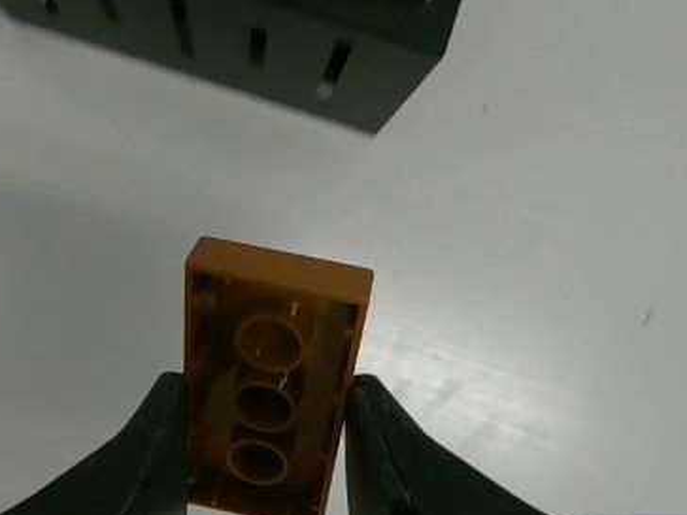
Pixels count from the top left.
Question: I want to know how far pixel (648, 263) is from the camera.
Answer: approximately 39.2 cm

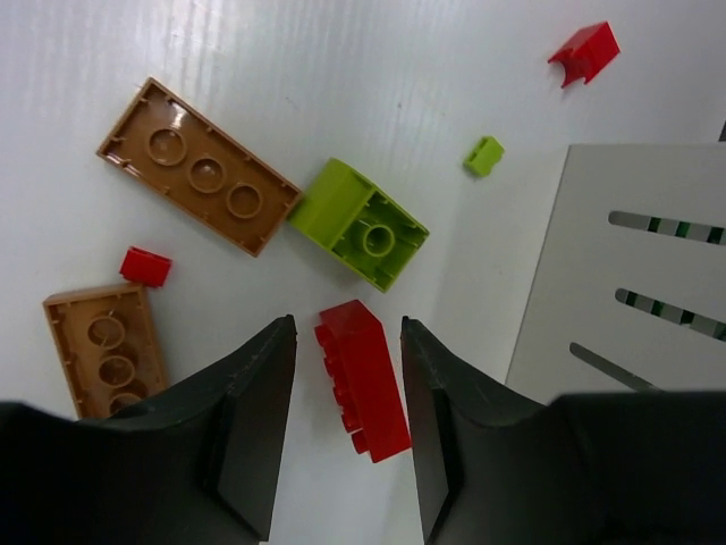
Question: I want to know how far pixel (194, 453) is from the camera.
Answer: approximately 6.6 cm

